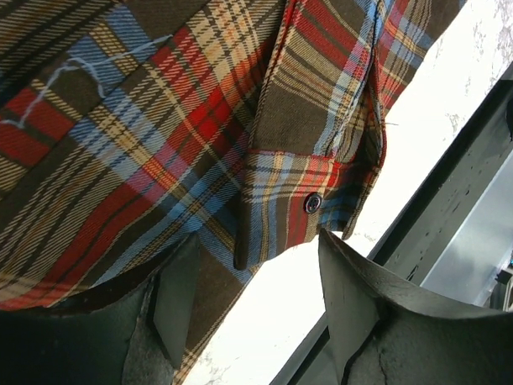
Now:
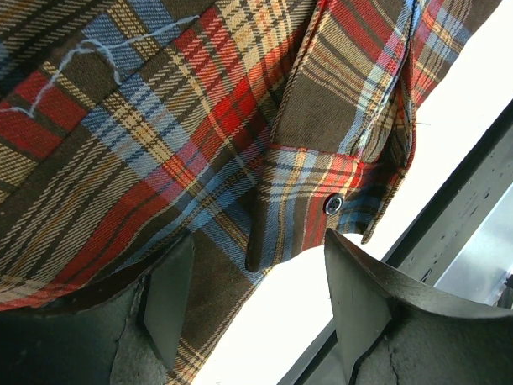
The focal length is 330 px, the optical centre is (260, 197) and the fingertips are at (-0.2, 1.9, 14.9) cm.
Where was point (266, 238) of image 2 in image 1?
[251, 237]
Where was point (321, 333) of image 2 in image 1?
[314, 328]
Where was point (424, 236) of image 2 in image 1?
[408, 233]
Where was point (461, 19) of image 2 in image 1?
[422, 27]
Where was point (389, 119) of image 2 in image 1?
[360, 121]
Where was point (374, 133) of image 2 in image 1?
[347, 134]
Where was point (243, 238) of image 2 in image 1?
[230, 238]
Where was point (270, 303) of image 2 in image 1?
[261, 303]
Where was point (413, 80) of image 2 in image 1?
[380, 84]
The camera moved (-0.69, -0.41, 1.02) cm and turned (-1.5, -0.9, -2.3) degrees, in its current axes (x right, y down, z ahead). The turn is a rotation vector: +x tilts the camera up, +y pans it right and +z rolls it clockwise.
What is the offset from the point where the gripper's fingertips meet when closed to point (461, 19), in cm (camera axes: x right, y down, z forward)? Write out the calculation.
In image 1: (422, 27)
Lens distortion: small
With the camera's turn undone = (422, 27) rotated by (1.5, 0.9, 2.3) degrees = (438, 21)
Shift in x = 438 − 461 = -23 px
Pixels from centre = 438 − 260 = 178 px
Depth = (focal length × move right − pixels from centre × move ahead) ÷ shift = (330 × (-0.69) − 178 × 1.02) ÷ (-23) = (-227.7 − 181.56) ÷ (-23) = -409.26 ÷ (-23) = 17.8 cm
Right of the camera ≈ 11.0 cm
Down from the camera ≈ -9.7 cm
From the fingertips = (right, down, depth) − fingertips = (11.0, -9.7, 17.8) − (-0.2, 1.9, 14.9) = (11.2, -11.6, 2.9) cm
Between the fingers? no
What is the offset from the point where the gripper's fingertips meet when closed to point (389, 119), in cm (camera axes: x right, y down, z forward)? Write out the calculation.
In image 1: (360, 121)
Lens distortion: small
With the camera's turn undone = (360, 121) rotated by (1.5, 0.9, 2.3) degrees = (370, 116)
Shift in x = 370 − 389 = -19 px
Pixels from centre = 370 − 260 = 110 px
Depth = (focal length × move right − pixels from centre × move ahead) ÷ shift = (330 × (-0.69) − 110 × 1.02) ÷ (-19) = (-227.7 − 112.2) ÷ (-19) = -339.9 ÷ (-19) = 17.9 cm
Right of the camera = (x − centre x) × depth ÷ focal length = (389 − 260) × 17.9 ÷ 330 = 7.0 cm
Down from the camera = (y − centre y) × depth ÷ focal length = (119 − 197) × 17.9 ÷ 330 = -4.2 cm
From the fingertips = (right, down, depth) − fingertips = (7.0, -4.2, 17.9) − (-0.2, 1.9, 14.9) = (7.2, -6.1, 3.0) cm
Between the fingers? no
